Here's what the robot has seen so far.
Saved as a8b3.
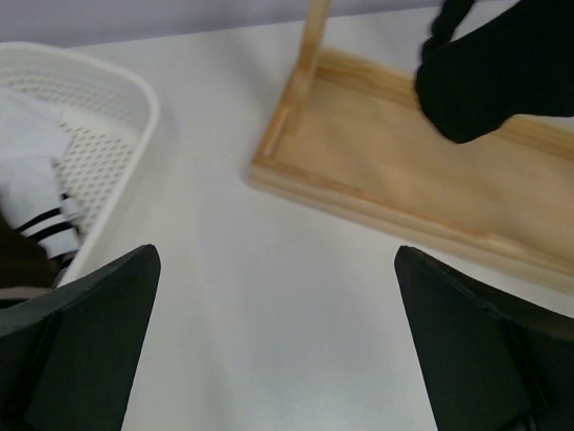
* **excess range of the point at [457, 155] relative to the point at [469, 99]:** 230 mm.
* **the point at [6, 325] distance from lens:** 76 mm.
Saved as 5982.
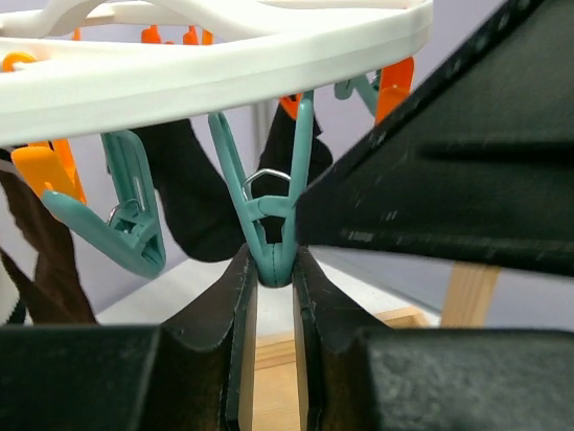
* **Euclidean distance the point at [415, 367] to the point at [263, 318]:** 642 mm.
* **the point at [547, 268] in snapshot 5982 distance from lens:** 72 mm.
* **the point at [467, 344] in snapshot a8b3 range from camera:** 95 mm.
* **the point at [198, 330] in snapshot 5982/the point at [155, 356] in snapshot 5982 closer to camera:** The point at [155, 356] in snapshot 5982.
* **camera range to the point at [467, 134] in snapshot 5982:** 83 mm.
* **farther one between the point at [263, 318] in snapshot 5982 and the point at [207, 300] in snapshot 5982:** The point at [263, 318] in snapshot 5982.
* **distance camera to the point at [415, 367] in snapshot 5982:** 34 mm.
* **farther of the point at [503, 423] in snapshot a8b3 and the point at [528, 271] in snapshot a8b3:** The point at [528, 271] in snapshot a8b3.
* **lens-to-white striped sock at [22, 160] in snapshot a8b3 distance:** 453 mm.
